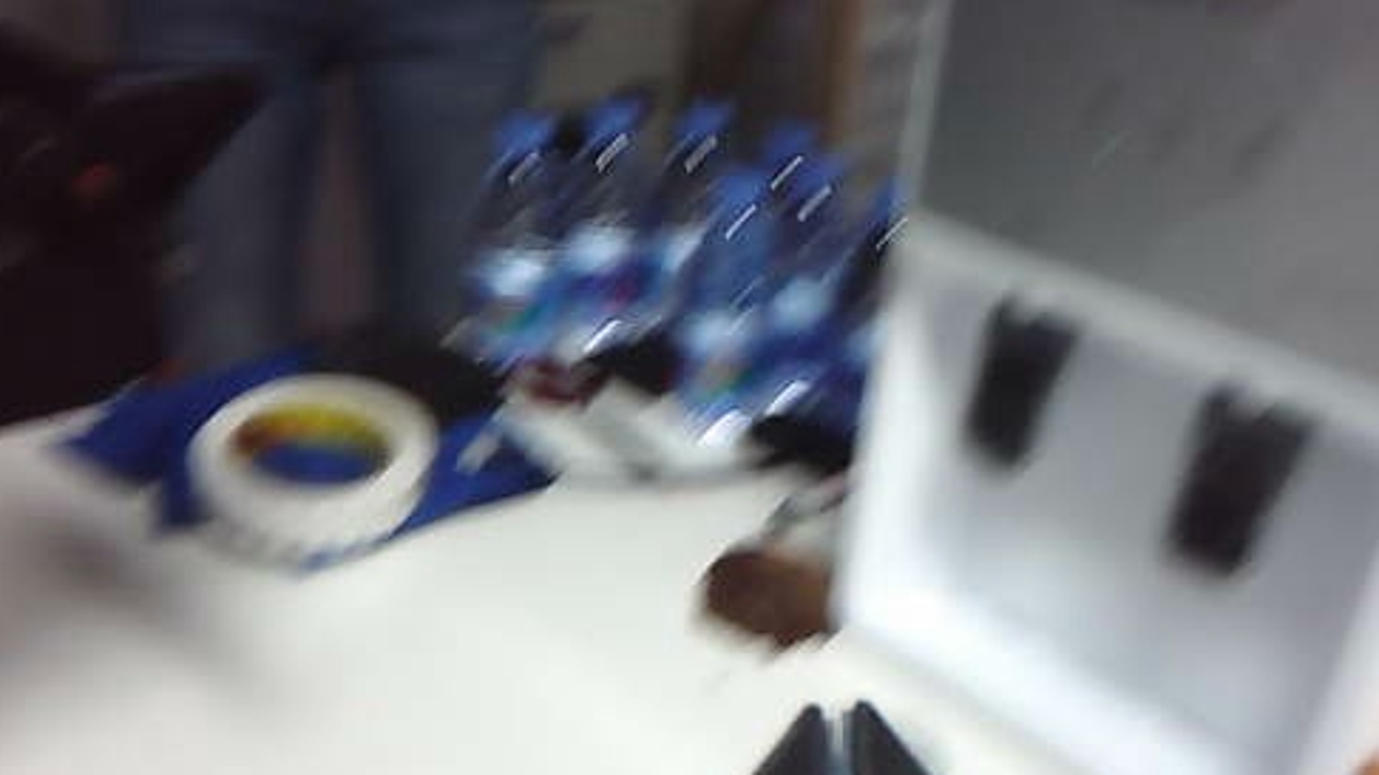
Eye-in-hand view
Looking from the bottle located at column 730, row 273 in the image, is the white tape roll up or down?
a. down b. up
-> a
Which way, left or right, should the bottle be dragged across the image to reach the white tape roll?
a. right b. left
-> b
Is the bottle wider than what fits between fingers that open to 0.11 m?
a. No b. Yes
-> a
